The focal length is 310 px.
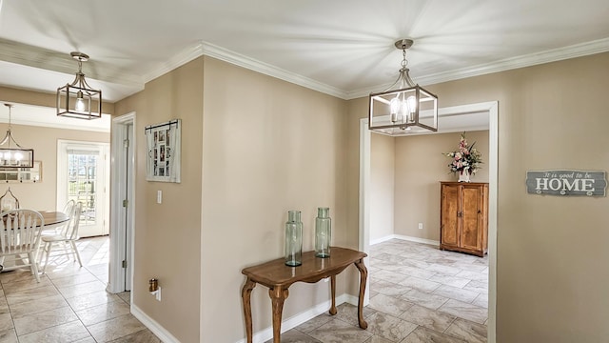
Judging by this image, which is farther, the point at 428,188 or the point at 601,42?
the point at 428,188

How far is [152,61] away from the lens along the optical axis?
2.66m

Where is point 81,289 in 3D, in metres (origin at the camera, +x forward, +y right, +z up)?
(3.90, -2.77, -1.46)

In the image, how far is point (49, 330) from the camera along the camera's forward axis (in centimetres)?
290

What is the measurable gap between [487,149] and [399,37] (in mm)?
4850

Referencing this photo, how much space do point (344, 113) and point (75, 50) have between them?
258 cm

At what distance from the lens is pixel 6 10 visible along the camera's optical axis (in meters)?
1.83

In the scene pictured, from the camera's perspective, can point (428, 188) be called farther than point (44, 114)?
Yes

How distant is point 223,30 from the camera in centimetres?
210

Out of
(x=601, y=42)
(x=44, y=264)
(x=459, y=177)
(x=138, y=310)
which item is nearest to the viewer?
(x=601, y=42)

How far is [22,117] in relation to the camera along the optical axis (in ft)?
18.7

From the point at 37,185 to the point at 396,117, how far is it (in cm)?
717

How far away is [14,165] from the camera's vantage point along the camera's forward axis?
541 centimetres

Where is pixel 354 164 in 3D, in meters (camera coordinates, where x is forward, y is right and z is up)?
(3.61, 0.57, 0.08)

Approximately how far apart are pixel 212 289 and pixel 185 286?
0.26 metres

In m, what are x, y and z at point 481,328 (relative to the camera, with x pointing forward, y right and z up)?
(3.06, 1.72, -1.52)

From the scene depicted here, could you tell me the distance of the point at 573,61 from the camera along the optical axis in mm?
2326

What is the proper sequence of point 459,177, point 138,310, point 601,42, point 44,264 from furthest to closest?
1. point 459,177
2. point 44,264
3. point 138,310
4. point 601,42

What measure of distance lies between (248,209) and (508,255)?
2166 millimetres

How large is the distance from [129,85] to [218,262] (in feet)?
6.38

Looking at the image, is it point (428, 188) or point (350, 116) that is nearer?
point (350, 116)

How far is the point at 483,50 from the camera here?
2381mm

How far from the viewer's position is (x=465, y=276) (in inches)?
181
